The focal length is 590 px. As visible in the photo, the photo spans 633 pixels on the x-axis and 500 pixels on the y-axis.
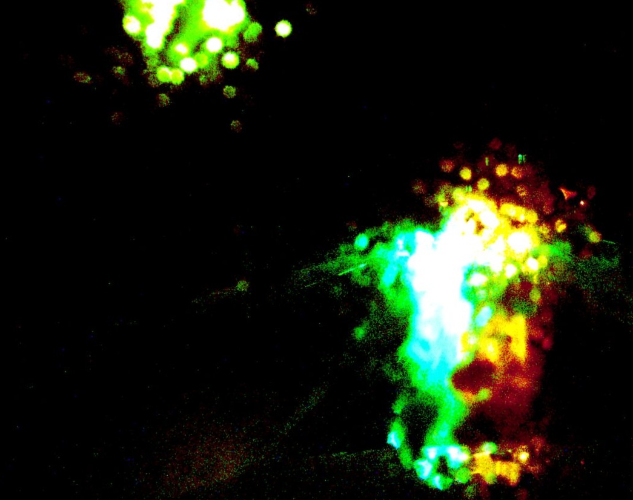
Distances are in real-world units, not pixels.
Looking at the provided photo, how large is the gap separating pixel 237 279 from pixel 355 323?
8.55 meters

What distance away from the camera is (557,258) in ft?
64.5

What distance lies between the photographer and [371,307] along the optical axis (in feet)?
35.3

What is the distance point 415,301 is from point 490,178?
206 ft

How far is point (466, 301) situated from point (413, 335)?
555cm

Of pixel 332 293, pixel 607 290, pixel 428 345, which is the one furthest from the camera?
pixel 332 293

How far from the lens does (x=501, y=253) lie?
12789mm

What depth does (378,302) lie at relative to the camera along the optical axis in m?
11.5

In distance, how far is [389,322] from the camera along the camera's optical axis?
30.3ft

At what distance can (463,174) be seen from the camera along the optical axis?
7195 centimetres

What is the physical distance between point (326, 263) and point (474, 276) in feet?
39.0

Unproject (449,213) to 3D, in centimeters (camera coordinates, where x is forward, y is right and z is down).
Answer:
(6021, 1346, -370)

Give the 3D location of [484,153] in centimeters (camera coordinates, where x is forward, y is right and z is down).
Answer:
(7048, 2025, -1183)

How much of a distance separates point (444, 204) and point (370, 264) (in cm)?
5010

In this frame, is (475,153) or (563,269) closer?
(563,269)

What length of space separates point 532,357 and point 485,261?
22.4ft

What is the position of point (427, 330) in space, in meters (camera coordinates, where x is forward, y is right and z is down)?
(8.26, 1.52, 1.12)

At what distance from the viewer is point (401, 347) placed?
7.24 meters

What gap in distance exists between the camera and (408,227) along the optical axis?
73.8 meters

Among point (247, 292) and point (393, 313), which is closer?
point (393, 313)

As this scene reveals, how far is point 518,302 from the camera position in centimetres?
1044

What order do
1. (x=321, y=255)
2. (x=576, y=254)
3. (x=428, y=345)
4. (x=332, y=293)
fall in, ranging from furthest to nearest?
1. (x=321, y=255)
2. (x=576, y=254)
3. (x=332, y=293)
4. (x=428, y=345)

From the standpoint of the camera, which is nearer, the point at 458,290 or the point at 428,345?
the point at 428,345
